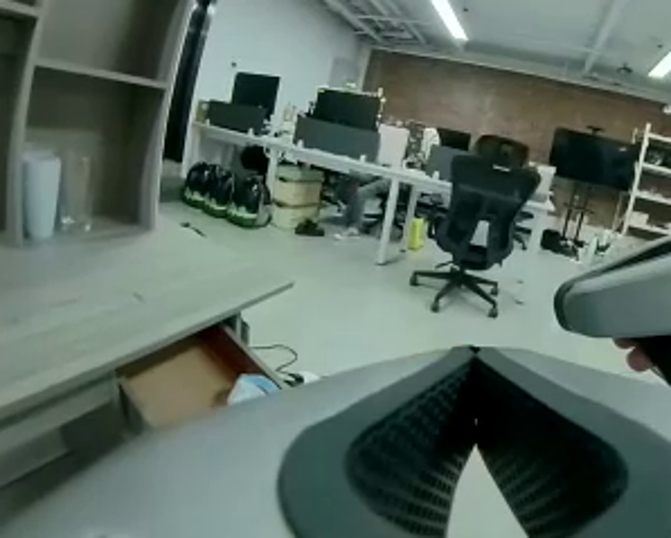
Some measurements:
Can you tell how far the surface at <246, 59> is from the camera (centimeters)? 372.3
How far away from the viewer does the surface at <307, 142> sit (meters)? 2.888
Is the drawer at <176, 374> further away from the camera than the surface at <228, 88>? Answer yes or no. no
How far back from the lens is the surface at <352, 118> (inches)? 104.8
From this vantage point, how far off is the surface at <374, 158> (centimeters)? 260.0
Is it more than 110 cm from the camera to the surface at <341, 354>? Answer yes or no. yes
